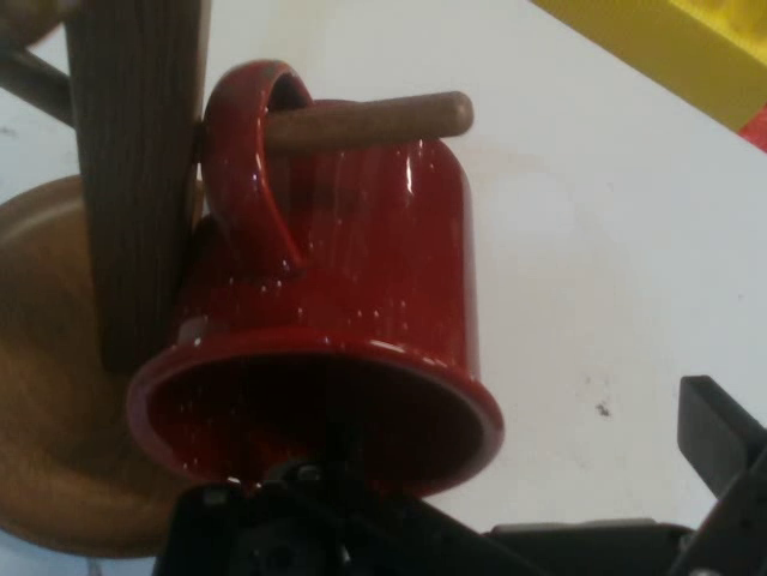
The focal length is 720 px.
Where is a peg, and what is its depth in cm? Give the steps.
Position in the image: (366, 119)
Endpoints: (265, 134), (472, 112)
Apparent size = √((472 - 265)² + (134 - 112)²) = 208 px
True size ≈ 4.4 cm
Distance from the camera = focal length · true size / apparent size = 720 · 4.4 / 208 = 15.2 cm
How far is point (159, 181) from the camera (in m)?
0.161
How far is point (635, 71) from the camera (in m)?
0.432
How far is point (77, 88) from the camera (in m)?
0.138
